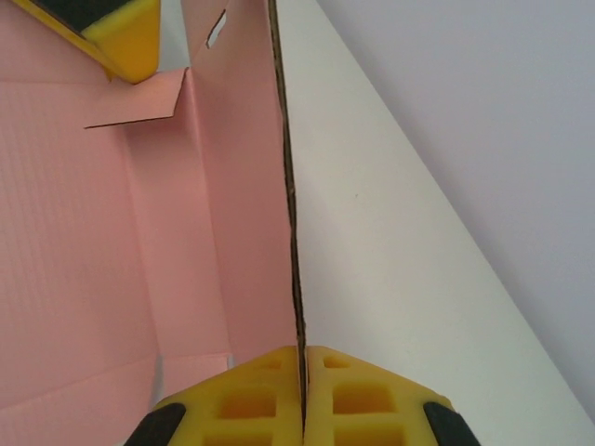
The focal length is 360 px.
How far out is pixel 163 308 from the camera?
0.225 meters

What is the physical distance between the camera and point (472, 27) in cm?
44.1

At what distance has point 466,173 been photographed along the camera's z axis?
0.506m

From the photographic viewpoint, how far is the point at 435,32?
0.472m

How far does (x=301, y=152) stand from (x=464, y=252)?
0.835 ft

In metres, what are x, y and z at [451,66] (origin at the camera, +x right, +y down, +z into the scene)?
(0.199, -0.205, 0.472)

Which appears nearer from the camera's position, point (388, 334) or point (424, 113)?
point (388, 334)

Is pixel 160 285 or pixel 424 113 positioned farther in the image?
pixel 424 113

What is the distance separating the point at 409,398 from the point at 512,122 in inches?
18.85

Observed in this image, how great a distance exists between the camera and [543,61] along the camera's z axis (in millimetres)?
406

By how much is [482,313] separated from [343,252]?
0.214m

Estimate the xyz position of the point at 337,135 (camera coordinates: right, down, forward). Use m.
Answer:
(0.044, -0.100, 0.416)

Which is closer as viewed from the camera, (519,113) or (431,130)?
(519,113)

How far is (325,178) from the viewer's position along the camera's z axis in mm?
371

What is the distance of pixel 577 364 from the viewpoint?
49.0 cm

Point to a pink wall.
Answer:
[242, 186]

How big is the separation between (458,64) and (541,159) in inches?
6.21

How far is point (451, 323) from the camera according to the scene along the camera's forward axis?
1.264ft
